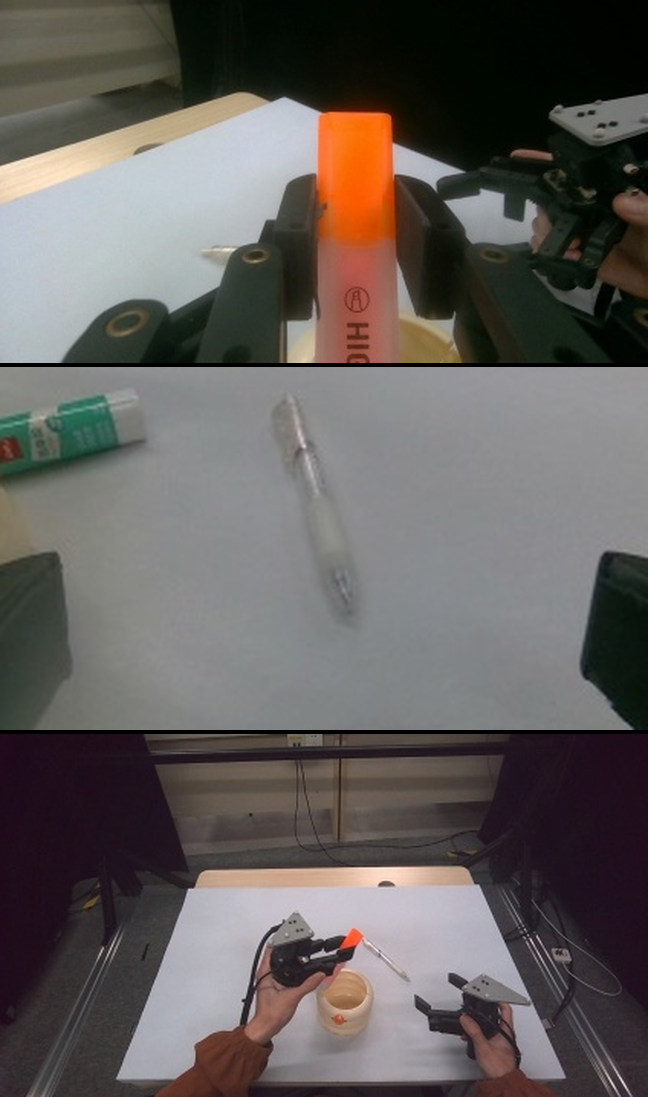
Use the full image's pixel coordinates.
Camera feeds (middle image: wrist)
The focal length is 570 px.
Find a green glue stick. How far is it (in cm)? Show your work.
Position in the image: (69, 430)
Opposite edges: (60, 405), (73, 456)
Span in the image = √((73 - 60)² + (456 - 405)²) = 53 px
True span ≈ 2.3 cm
Depth = focal length · true span / span in the image = 570 · 2.3 / 53 = 24.7 cm
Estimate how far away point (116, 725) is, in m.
0.160
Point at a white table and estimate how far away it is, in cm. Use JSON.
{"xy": [505, 418], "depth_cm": 27.2}
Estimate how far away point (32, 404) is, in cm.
32.3
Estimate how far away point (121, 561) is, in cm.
21.4
